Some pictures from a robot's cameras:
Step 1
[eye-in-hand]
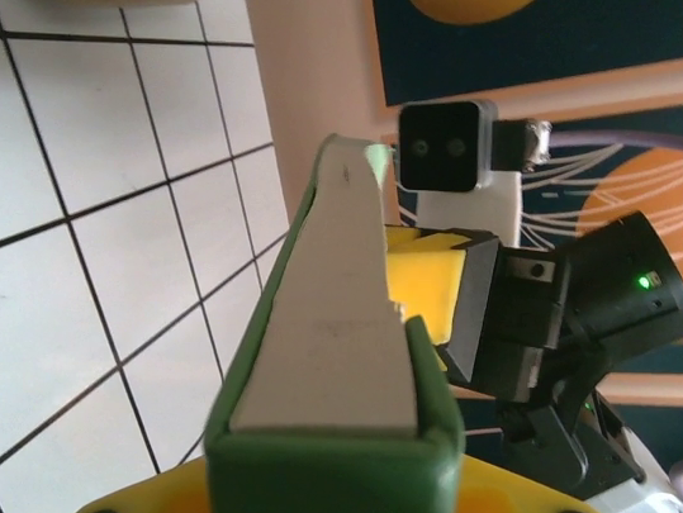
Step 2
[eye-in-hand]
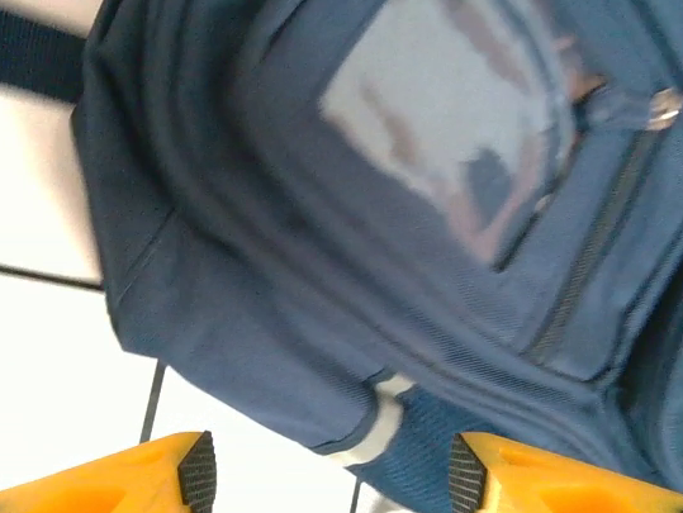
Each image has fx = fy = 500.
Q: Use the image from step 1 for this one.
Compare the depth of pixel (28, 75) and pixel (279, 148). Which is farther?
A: Pixel (279, 148)
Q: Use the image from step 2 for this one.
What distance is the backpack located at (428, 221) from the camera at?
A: About 160 mm
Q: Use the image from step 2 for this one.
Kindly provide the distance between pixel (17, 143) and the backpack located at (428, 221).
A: About 131 mm
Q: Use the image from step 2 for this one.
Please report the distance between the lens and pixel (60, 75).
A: About 159 mm
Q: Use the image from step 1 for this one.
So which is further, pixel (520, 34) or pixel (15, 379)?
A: Pixel (520, 34)
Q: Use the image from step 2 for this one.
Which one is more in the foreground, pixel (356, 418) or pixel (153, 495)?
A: Pixel (153, 495)
